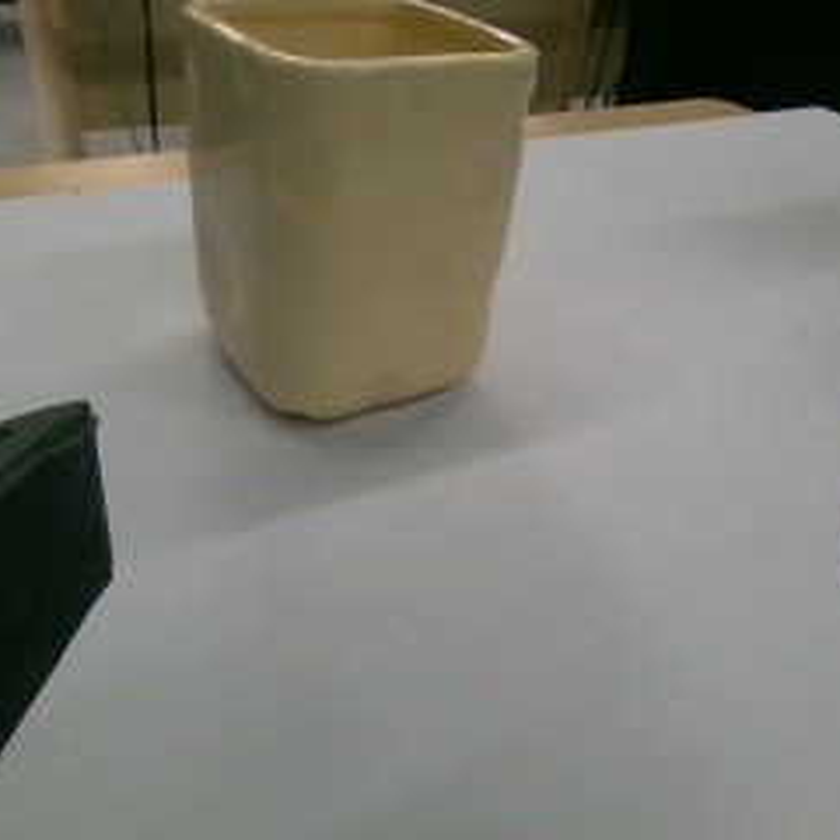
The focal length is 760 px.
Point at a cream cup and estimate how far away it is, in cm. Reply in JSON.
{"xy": [358, 194], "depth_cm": 19.6}
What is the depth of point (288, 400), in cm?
23.7
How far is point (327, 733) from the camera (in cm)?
16.6
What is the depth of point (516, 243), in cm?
37.7
